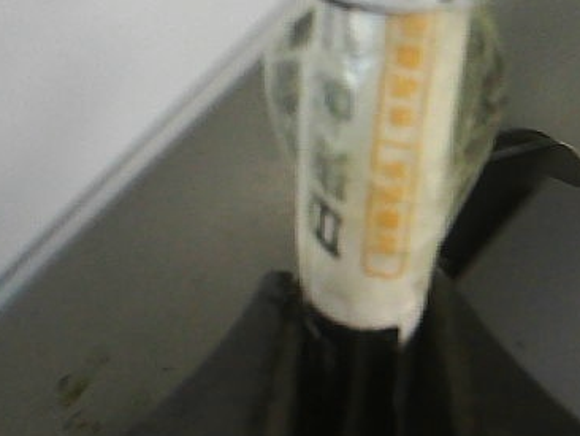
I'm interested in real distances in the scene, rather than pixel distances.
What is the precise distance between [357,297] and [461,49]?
32 millimetres

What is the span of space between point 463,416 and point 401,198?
2.3cm

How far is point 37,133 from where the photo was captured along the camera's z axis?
0.27m

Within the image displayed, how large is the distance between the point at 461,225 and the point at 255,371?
33.81 inches

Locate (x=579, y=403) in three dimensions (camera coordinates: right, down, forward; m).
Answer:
(0.239, 0.153, 0.639)

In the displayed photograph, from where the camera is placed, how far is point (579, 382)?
65.3cm

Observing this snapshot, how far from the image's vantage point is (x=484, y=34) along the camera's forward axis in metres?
0.08

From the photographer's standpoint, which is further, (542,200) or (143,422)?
(542,200)

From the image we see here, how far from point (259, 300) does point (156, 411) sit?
0.03 metres

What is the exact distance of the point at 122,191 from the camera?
0.33 meters

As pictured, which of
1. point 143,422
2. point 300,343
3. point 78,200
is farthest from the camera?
point 78,200

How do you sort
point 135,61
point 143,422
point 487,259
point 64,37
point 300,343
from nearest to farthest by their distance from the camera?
1. point 143,422
2. point 300,343
3. point 64,37
4. point 135,61
5. point 487,259

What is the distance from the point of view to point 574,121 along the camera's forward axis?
1.09 meters

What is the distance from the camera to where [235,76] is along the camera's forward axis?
33.5 cm

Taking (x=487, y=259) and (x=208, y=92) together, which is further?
(x=487, y=259)

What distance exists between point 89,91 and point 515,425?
0.23 meters

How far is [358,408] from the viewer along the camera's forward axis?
10.2cm

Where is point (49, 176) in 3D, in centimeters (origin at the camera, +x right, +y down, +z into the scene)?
(-8.6, -1.5, 29.2)

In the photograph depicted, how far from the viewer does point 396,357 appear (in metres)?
0.10

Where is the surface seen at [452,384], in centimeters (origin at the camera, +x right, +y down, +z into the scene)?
(1.8, 1.8, 8.6)

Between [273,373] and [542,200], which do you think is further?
[542,200]

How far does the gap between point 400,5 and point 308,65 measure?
0.049ft

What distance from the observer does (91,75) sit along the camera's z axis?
0.27 meters
